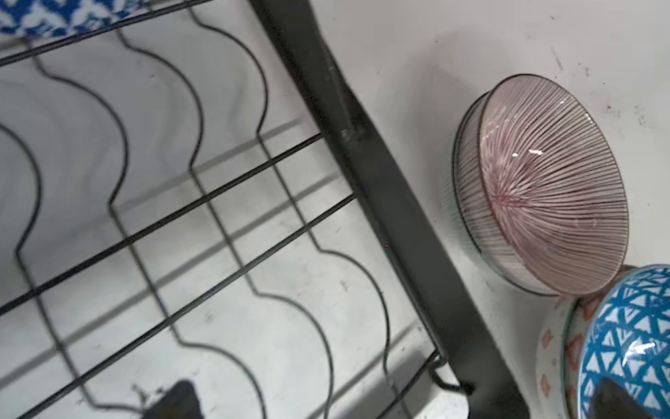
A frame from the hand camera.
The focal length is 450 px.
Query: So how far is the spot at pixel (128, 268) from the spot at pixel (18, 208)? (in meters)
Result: Roughly 0.048 m in a straight line.
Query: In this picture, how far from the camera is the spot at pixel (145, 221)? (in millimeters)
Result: 228 mm from the camera.
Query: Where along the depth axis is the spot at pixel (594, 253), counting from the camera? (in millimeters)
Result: It's roughly 248 mm from the lens.
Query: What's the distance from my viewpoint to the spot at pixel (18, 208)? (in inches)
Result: 8.2 in.
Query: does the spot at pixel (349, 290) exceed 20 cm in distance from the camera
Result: Yes.
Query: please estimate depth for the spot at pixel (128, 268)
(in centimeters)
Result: Maybe 22.4 cm.
